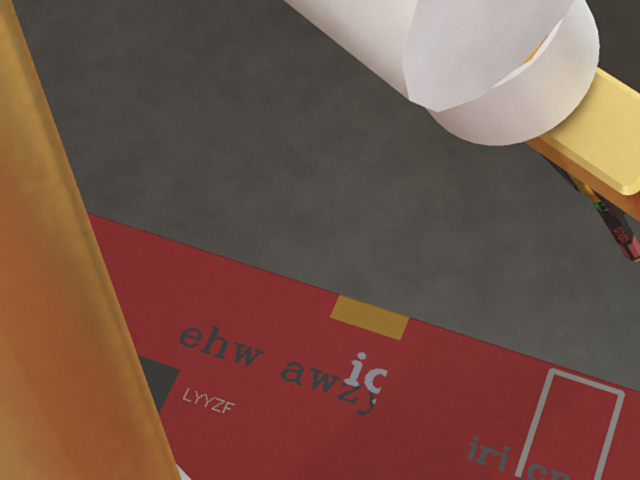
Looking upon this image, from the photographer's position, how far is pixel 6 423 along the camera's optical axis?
0.317 metres

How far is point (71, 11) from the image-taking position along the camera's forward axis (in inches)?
80.22

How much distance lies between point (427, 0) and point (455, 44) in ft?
0.098

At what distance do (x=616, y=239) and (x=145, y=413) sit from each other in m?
0.375

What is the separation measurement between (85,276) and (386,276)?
1.470m

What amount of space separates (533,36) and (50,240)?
18.3 cm

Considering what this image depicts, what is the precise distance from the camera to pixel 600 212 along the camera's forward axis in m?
0.651

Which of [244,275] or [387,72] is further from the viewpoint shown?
[244,275]

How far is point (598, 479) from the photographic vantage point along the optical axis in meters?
0.737

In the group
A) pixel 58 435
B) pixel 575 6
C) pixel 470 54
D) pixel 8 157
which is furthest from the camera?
pixel 575 6

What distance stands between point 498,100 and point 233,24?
1.602 metres

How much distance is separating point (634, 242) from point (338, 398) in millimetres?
185

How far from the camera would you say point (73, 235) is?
0.299 metres

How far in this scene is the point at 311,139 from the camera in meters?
1.902

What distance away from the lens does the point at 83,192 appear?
185.0 centimetres

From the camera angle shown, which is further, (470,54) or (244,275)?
(244,275)

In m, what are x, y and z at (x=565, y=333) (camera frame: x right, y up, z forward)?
(0.311, -0.118, 1.727)

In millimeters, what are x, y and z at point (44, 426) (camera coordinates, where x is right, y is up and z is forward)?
(-66, -45, 326)

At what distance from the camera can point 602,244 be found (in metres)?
1.803

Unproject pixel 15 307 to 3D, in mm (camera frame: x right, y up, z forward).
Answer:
(-64, -14, 286)

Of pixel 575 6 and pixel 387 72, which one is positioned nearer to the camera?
pixel 387 72

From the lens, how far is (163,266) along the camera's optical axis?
81.3 cm

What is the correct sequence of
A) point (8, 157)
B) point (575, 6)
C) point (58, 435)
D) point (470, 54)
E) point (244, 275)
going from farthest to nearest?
point (244, 275) > point (575, 6) > point (470, 54) > point (58, 435) > point (8, 157)
